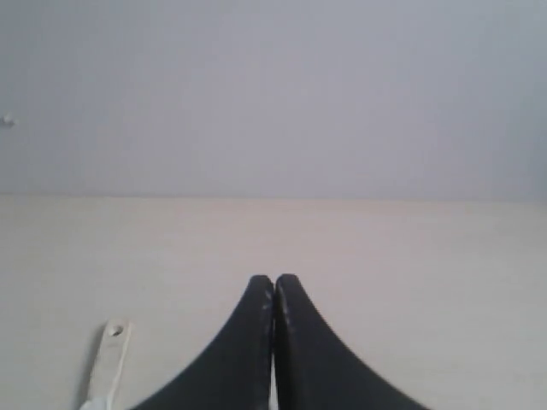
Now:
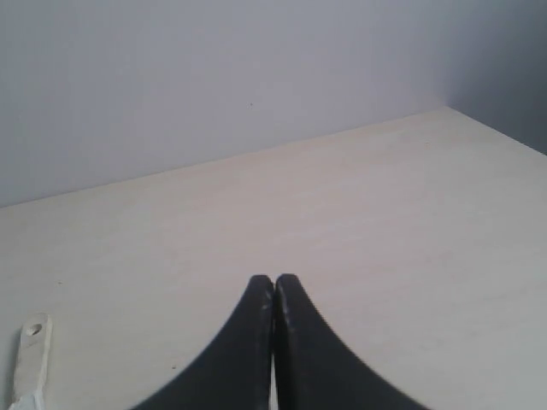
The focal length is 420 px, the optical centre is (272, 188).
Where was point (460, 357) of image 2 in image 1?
out of view
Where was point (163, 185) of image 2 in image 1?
[251, 216]
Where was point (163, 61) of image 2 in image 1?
[282, 102]
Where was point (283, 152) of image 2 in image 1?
[372, 211]
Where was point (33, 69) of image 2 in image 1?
[167, 88]
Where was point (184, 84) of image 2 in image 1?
[294, 127]
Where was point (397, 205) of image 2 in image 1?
[491, 302]
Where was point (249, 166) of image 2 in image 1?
[336, 217]
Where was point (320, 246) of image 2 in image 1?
[401, 325]
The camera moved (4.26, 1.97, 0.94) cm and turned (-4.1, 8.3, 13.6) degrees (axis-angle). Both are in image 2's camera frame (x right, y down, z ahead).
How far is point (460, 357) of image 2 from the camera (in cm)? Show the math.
In image 1: out of view, so can't triangulate
Depth by eye ≈ 31.8 cm
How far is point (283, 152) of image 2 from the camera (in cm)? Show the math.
In image 1: (372, 211)
Lens distortion: small
Without the rotation = (372, 211) rotated by (4.1, -8.3, -13.6) degrees = (309, 164)
Shift in x = 309 - 283 = 26 px
Pixels from centre = 309 - 272 = 37 px
Depth = (focal length × move right - pixels from centre × move ahead) / shift = (420 × 4.26 - 37 × 0.94) / 26 = (1789.2 - 34.78) / 26 = 1754.42 / 26 = 67.5 cm
